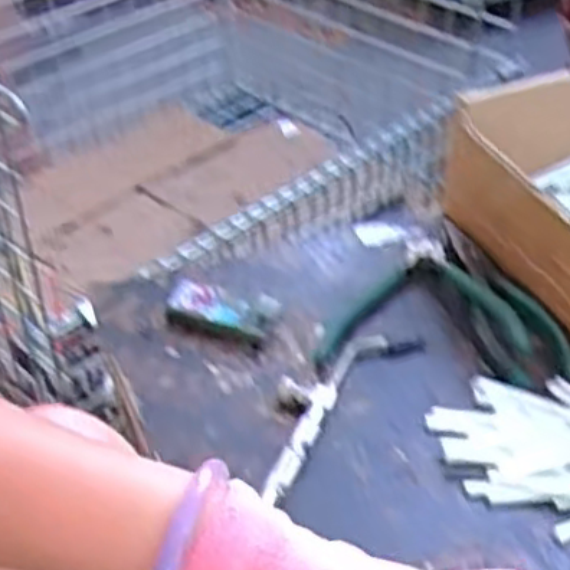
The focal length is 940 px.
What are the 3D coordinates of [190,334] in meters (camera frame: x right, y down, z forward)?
(-0.059, 0.031, 0.589)

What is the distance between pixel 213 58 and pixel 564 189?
109.0 centimetres

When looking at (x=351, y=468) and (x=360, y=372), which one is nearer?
(x=351, y=468)

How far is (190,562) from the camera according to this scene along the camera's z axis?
0.34m

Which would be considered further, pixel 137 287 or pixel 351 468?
pixel 137 287

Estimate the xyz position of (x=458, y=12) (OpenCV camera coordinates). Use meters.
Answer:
(0.251, -0.395, 1.382)

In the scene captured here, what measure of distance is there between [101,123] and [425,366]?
1.24 metres

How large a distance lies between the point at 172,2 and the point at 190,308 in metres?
1.14

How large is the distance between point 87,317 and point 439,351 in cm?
44.0

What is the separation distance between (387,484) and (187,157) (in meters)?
1.15

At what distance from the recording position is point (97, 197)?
154.9 centimetres

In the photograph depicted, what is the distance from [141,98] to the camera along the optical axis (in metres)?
1.69

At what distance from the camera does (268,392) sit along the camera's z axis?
555 millimetres

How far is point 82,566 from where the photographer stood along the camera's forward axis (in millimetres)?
354

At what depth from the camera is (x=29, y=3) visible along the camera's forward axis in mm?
1465

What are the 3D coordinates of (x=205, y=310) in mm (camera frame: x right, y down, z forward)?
(-50, 16, 592)

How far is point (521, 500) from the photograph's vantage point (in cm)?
49.2

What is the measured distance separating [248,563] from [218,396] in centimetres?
22.2

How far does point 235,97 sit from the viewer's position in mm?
1707

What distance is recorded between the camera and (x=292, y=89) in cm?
167.6
